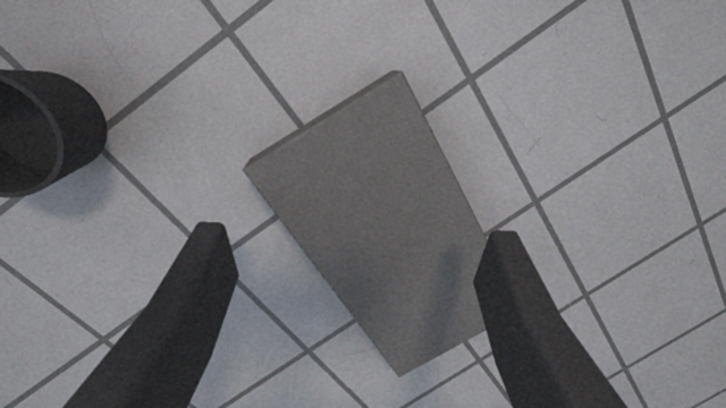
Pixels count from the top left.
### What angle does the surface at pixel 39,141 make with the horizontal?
0°

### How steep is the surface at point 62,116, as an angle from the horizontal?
87°

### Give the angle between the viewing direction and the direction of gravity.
22°

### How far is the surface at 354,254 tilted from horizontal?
0°

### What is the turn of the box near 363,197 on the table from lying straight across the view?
60°

